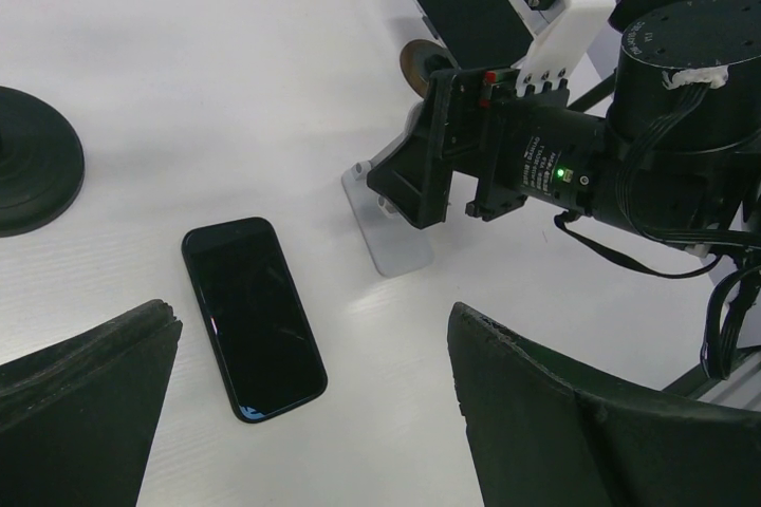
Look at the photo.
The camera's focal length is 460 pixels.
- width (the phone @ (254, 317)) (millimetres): 75
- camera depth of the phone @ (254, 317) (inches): 13.6
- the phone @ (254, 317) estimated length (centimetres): 15.1
